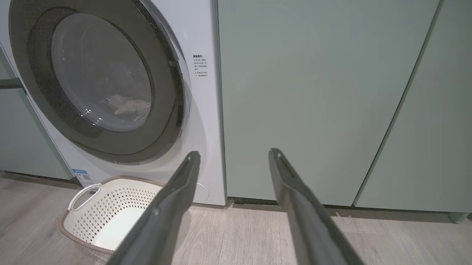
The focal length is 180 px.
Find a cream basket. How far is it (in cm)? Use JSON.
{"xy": [97, 222], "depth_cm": 56.5}
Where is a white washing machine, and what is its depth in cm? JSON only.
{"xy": [113, 59], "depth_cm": 44.0}
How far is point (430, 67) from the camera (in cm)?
35.1
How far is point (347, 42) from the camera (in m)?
0.346
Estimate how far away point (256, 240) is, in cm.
55.4
